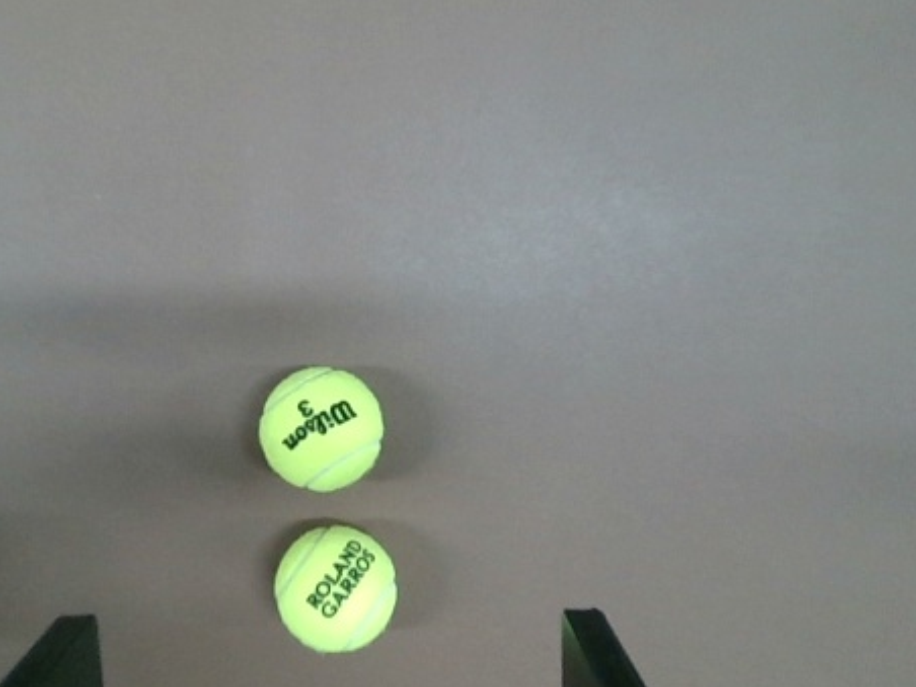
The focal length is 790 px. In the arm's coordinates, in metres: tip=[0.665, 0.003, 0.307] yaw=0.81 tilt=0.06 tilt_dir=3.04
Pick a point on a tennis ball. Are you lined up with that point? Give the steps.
Tennis ball: at (335, 580)
Where the gripper would land: (379, 416)
Error right in the picture ≈ -0.025 m
Error up in the picture ≈ -0.087 m
Picture right, in the arm's axes = (cos(yaw), sin(yaw)) = (cos(0.81), sin(0.81)) = (0.689, 0.724)
Picture up, in the arm's axes = (-sin(yaw), cos(yaw)) = (-0.724, 0.689)
Move = error right × picture right + error up × picture up = -0.025 × (0.689, 0.724) + (-0.087) × (-0.724, 0.689) = (0.046, -0.078) m
Goal = tip + move = (0.665, 0.003) + (0.046, -0.078) = (0.711, -0.075) m
Distance to move = √(0.046² + (-0.078)²) = 0.091 m
Lined up (within 0.02 m)? 0.091 ≥ 0.02, so no
